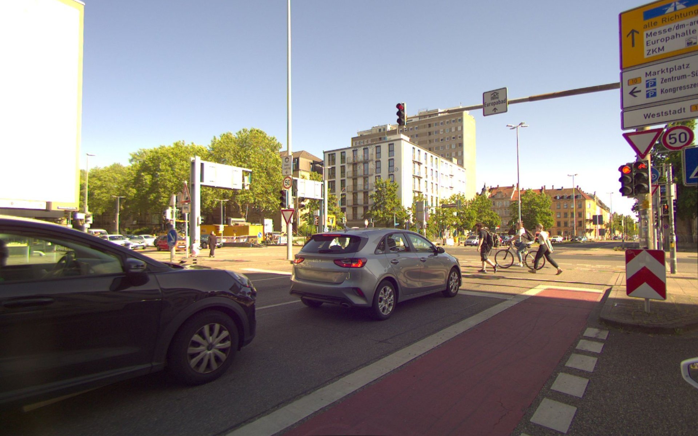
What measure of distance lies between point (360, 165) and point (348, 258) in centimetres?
6570

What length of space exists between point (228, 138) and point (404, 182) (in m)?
32.8

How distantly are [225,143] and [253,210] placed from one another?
18.5 metres

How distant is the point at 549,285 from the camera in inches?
360

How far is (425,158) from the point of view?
246 ft

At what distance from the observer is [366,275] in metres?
5.52

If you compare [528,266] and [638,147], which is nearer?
[638,147]

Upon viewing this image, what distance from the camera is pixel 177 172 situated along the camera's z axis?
75526 millimetres

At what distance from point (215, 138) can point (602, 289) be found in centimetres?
7005

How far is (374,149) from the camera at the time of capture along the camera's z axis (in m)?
68.7

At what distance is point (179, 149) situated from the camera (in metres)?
76.7

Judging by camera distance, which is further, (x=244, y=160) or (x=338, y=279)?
(x=244, y=160)

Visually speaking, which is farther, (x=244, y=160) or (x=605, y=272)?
(x=244, y=160)

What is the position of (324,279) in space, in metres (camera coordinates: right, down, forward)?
(-0.42, 0.89, 5.65)

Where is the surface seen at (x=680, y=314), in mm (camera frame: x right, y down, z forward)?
(4997, 1380, 5450)

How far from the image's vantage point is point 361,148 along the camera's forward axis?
70462 millimetres

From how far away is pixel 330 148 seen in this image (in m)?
74.8

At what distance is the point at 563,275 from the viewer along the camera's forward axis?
1088 centimetres

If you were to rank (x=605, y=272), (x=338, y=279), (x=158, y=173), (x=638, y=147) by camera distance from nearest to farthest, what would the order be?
1. (x=338, y=279)
2. (x=638, y=147)
3. (x=605, y=272)
4. (x=158, y=173)

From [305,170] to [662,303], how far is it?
7177 centimetres

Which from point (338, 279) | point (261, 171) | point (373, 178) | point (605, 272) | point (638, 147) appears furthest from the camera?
point (373, 178)

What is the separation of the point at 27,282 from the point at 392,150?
6500cm

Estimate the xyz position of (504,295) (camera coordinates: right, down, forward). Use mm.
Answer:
(3298, 1547, 7721)
